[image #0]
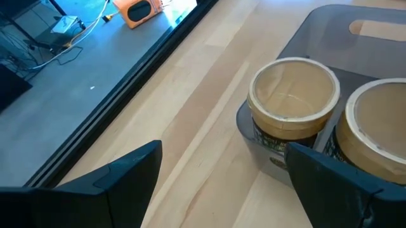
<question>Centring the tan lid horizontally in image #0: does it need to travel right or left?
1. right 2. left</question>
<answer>2. left</answer>
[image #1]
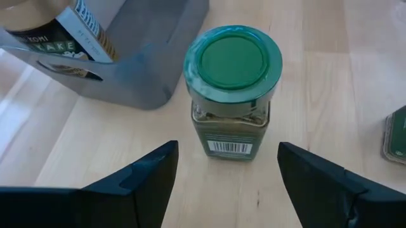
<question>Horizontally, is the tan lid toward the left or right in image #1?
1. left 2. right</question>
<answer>1. left</answer>
